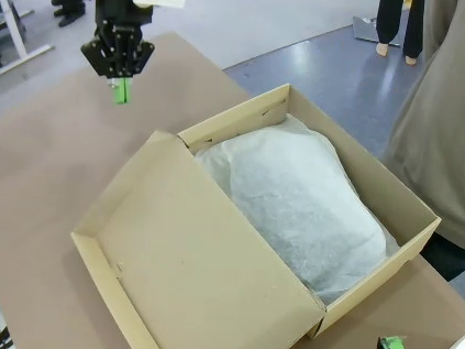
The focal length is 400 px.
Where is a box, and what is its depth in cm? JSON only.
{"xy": [199, 295], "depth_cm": 48.8}
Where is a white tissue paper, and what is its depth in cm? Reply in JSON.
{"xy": [281, 174], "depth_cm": 56.3}
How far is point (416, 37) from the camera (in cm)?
240.1
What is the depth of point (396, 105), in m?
2.22
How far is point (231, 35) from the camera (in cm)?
249.6
